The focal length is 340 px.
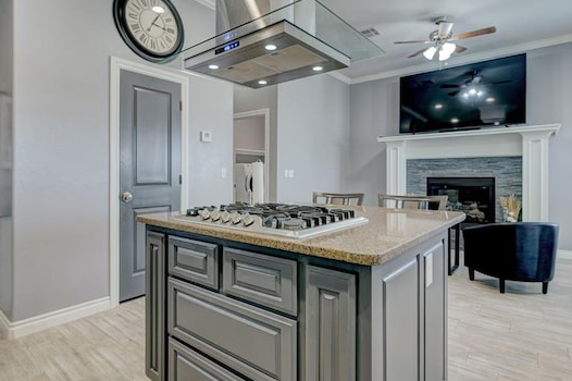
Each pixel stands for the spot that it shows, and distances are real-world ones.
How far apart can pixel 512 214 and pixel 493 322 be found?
2.54 metres

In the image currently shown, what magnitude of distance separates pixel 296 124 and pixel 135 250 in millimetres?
2978

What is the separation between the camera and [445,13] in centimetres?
383

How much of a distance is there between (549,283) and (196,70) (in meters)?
3.97

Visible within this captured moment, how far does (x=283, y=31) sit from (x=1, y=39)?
2.33m

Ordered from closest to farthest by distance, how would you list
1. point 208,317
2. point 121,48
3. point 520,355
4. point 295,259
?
point 295,259, point 208,317, point 520,355, point 121,48

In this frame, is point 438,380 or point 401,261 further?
point 438,380

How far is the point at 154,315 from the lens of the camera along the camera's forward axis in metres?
1.66

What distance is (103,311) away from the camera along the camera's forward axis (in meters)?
2.67

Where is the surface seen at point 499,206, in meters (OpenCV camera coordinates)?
(3.02, 0.22, 4.88)

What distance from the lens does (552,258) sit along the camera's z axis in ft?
10.3

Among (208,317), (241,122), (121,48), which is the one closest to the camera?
(208,317)

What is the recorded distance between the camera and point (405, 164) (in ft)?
18.5

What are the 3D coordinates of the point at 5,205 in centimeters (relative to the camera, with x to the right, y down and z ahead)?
(-201, 10, 233)

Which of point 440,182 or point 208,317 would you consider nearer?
point 208,317

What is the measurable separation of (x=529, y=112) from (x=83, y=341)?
18.9ft

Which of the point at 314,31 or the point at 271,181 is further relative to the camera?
the point at 271,181

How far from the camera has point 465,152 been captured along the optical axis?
5.11m

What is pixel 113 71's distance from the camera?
2.68m

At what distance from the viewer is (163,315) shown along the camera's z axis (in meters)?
1.61

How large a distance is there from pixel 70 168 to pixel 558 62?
229 inches

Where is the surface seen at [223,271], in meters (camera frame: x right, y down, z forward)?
(-0.25, 0.32, 1.32)

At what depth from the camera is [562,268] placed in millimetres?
4114
